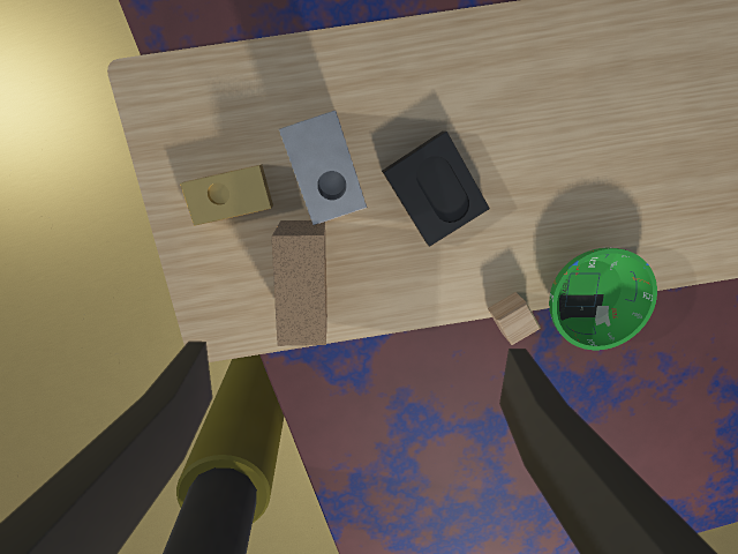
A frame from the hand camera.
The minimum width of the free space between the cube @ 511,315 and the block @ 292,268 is 15 cm.
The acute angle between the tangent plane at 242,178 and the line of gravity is 90 deg.
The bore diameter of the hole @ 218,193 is 2 cm.
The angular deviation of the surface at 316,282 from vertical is 90 deg.
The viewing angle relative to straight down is 18 deg.
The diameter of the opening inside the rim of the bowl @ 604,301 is 9 cm.
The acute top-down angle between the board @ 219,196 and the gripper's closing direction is 14 deg.
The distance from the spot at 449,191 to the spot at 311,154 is 12 cm.
